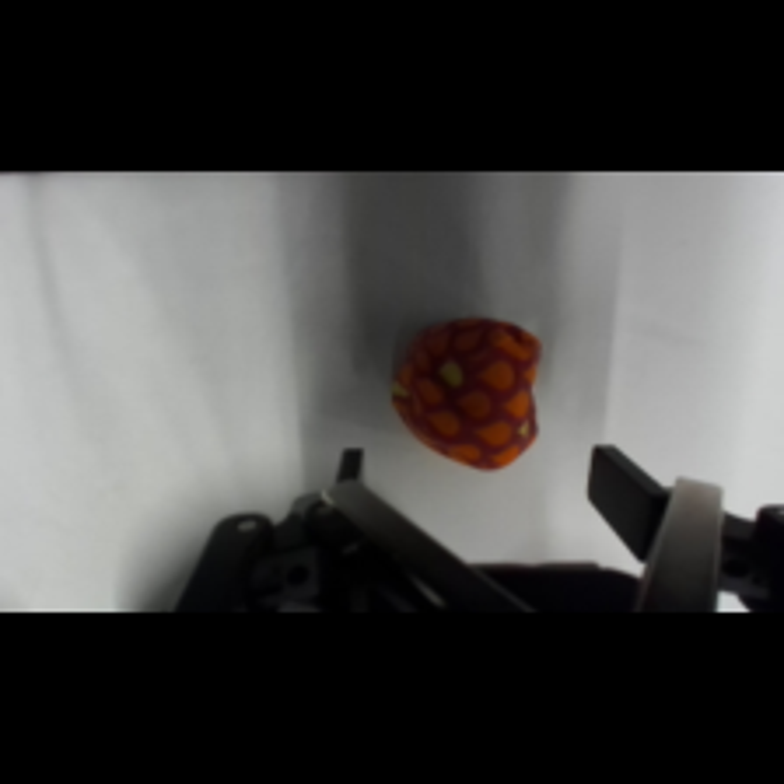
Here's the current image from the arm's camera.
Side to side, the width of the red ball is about 2.2 in.
